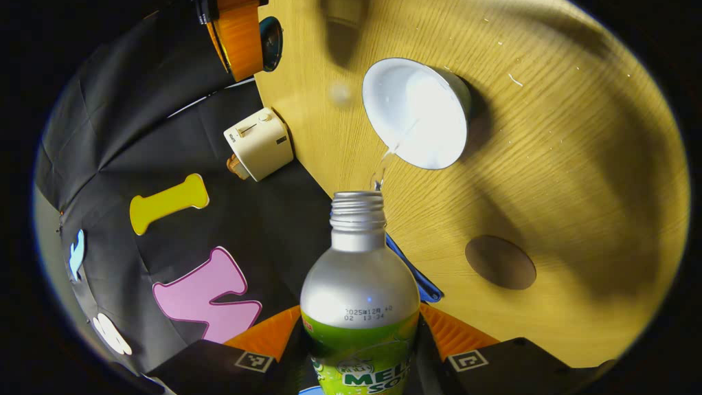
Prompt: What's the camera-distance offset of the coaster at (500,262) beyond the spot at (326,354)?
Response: 12.1 centimeters

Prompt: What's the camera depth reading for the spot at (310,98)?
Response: 31.8 centimeters

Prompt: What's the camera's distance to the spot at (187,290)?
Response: 39.9 centimeters

